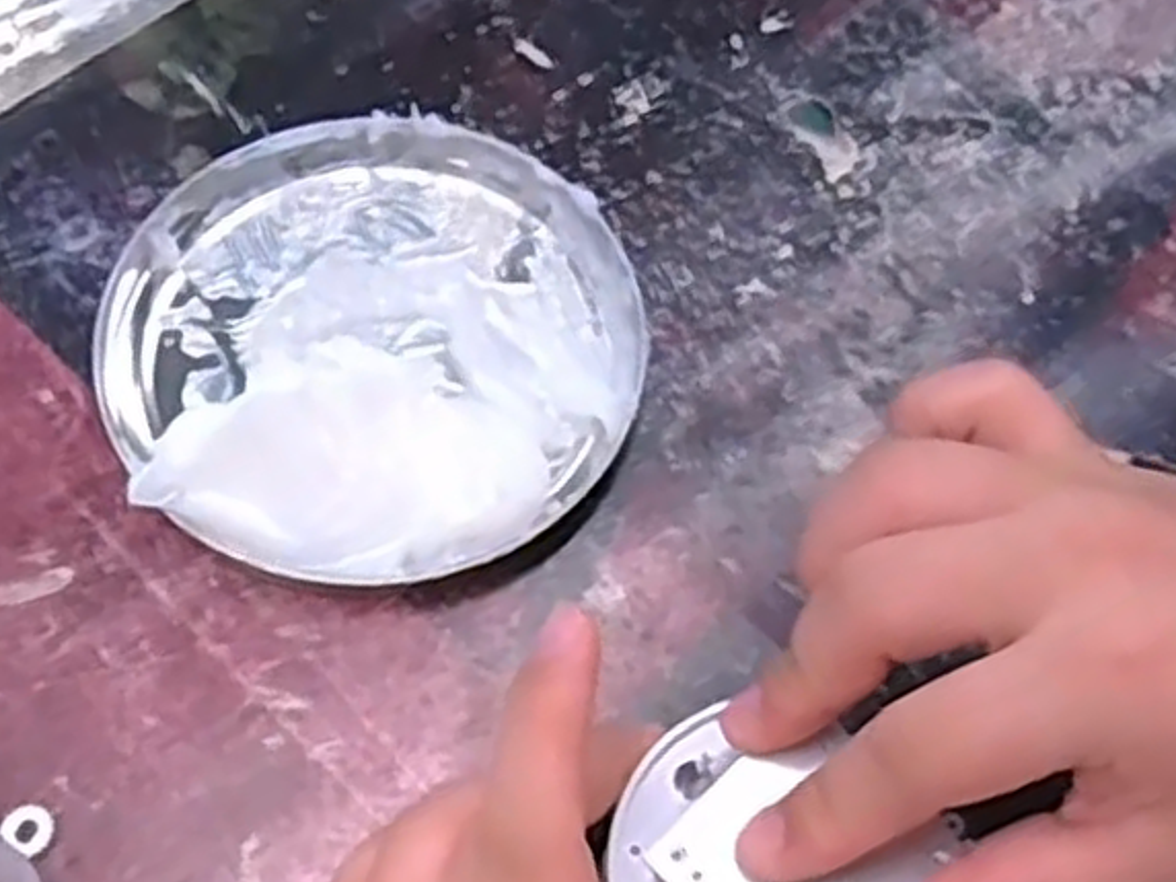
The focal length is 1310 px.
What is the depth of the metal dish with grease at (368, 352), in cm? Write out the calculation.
Edges: (89, 359), (650, 359)
Real span ≈ 13.5 cm
Apparent span = 650 - 89 = 561 px
Depth = focal length * real span / apparent span = 1310 * 13.5 / 561 = 31.5 cm
